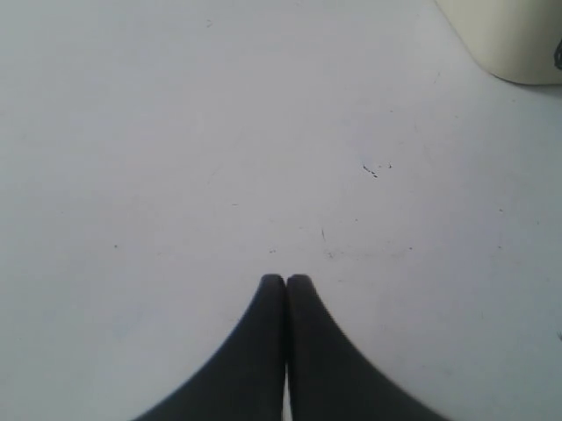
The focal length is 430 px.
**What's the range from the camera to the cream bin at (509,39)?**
Maybe 35.9 centimetres.

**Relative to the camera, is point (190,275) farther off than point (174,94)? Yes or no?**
No.

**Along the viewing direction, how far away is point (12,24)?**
I'd estimate 42.2 centimetres.

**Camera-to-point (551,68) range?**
Around 36.8 centimetres.

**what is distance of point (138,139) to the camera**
Estimated at 31.6 centimetres.

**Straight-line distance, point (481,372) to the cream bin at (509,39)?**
Straight line: 27.4 centimetres.

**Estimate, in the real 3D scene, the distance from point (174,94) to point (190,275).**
The distance is about 17.7 centimetres.

